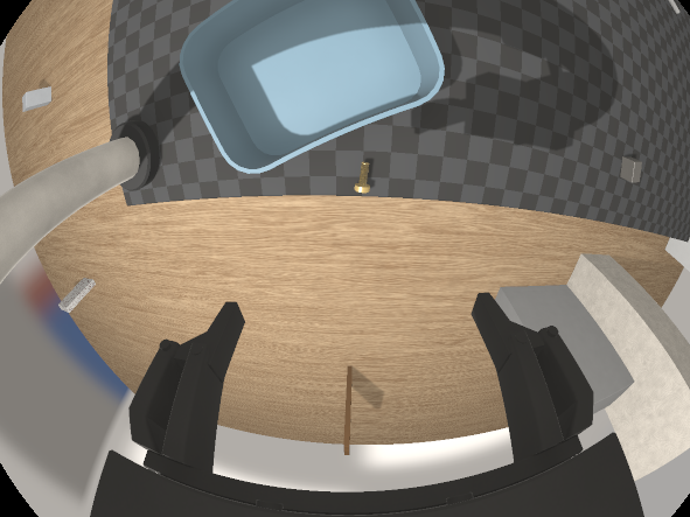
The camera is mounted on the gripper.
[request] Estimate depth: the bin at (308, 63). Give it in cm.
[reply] 18.5 centimeters
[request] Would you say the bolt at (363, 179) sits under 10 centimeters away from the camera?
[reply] no
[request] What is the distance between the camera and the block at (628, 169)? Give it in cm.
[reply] 17.9 centimeters
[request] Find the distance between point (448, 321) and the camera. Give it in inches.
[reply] 63.9 inches
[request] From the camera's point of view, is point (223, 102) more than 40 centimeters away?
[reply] no
